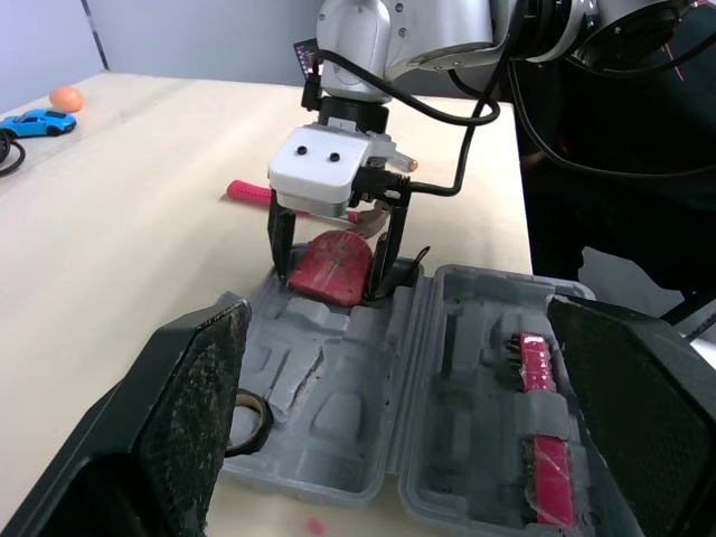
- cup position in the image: not found
- pixel of the red tool handle: (x=248, y=190)
